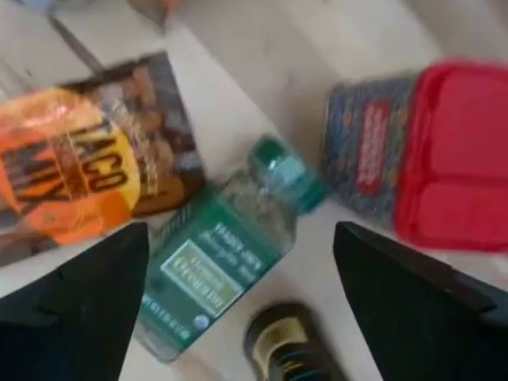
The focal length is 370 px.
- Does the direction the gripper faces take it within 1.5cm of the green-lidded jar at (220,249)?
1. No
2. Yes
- 1
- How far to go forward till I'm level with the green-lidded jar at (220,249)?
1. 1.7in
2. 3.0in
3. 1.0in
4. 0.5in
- 1
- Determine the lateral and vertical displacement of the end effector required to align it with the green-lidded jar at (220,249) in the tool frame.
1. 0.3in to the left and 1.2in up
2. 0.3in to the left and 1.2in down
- 2
